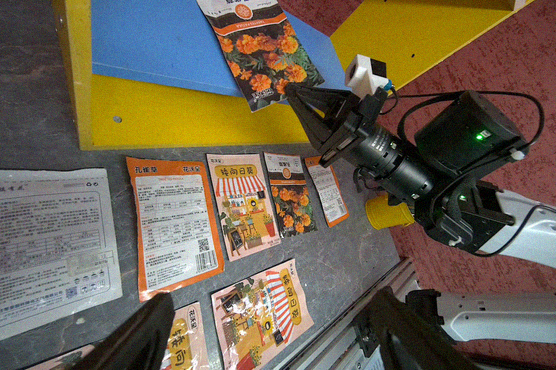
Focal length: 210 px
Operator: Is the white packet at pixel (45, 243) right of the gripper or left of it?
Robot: I'd say left.
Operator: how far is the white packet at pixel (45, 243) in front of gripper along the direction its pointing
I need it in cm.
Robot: Estimated 10.0 centimetres.
